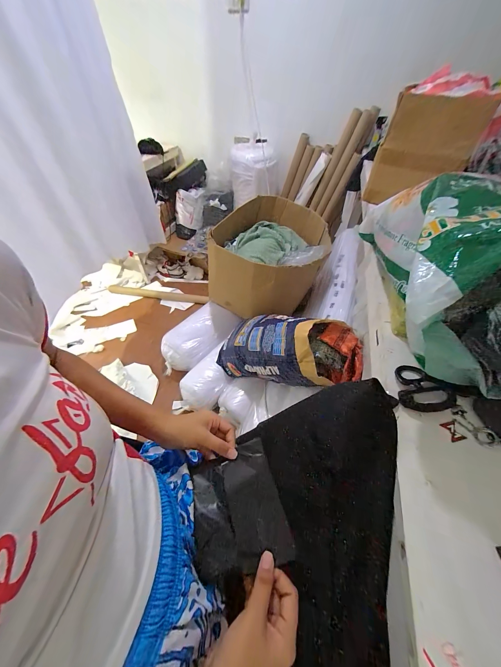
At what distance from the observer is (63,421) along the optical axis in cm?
17.2

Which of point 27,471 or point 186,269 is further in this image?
point 186,269

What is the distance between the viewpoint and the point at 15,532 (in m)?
0.136

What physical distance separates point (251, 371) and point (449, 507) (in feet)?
2.683

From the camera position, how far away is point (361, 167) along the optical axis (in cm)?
131.9

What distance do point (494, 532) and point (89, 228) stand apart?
6.416 feet

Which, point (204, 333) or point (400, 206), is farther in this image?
point (204, 333)

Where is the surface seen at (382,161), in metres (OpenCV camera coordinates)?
(0.506, -0.660, 0.901)

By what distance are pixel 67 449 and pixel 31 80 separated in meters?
1.606

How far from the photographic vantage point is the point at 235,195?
5.562ft

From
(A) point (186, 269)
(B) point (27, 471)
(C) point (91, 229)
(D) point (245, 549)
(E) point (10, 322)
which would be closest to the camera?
(B) point (27, 471)

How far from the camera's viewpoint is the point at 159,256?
202.0 centimetres

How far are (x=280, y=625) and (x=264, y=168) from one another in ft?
6.041

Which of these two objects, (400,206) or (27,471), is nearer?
(27,471)

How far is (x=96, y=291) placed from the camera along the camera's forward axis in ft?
6.140

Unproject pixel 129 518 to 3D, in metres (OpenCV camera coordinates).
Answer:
(-0.120, 0.184, 0.234)

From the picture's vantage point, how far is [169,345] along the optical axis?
135.3 centimetres

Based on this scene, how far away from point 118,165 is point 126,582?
1781mm

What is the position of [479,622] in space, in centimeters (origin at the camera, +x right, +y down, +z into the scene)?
(24.6, 31.2, 25.4)

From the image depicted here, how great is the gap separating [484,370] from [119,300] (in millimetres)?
2037

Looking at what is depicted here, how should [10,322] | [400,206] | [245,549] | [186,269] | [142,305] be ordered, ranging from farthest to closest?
[186,269] > [142,305] > [400,206] > [245,549] > [10,322]

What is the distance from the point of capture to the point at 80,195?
135.9 cm

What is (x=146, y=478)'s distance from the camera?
28.1 centimetres
